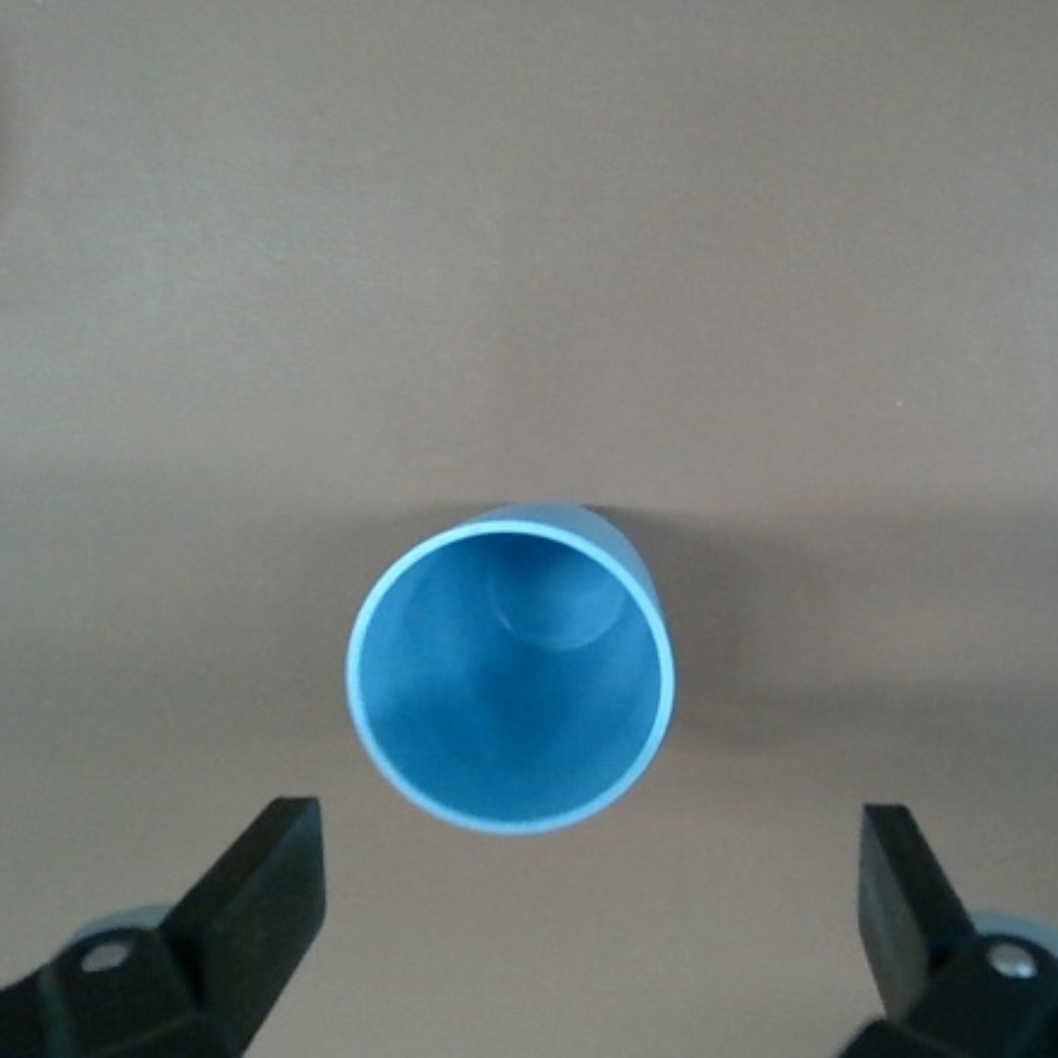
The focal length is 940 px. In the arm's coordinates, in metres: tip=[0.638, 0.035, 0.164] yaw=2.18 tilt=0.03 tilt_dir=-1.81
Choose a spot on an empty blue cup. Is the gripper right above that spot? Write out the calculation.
Empty blue cup: at (514, 668)
Going straight down, the gripper lands at: (633, 628)
Offset right in the picture ≈ -0.041 m
Offset up in the picture ≈ -0.015 m
Picture right, in the arm's axes = (cos(yaw), sin(yaw)) = (cos(2.18), sin(2.18)) = (-0.572, 0.820)
Picture up, in the arm's axes = (-sin(yaw), cos(yaw)) = (-0.820, -0.572)
Move = offset right · picture right + offset up · picture up = -0.041 · (-0.572, 0.820) + (-0.015) · (-0.820, -0.572) = (0.036, -0.025) m
Target = tip + move = (0.638, 0.035) + (0.036, -0.025) = (0.674, 0.010) m
Length of the move = √(0.036² + (-0.025)²) = 0.044 m
Lined up (within 0.02 m)? 0.044 ≥ 0.02, so no
